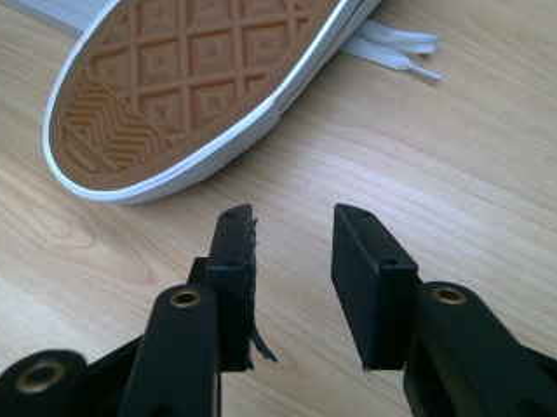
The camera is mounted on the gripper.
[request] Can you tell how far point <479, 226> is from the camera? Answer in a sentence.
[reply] Point <479, 226> has a depth from the camera of 0.196 metres.
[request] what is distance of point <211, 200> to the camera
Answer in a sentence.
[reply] Relative to the camera, point <211, 200> sits at a depth of 0.198 metres.
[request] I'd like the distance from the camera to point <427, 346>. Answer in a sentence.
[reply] The range from the camera to point <427, 346> is 0.068 metres.
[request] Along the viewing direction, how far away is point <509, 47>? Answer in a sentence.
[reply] Point <509, 47> is at a depth of 0.235 metres.
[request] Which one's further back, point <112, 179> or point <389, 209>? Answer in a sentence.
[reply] Of point <112, 179> and point <389, 209>, the more distant from the viewpoint is point <389, 209>.
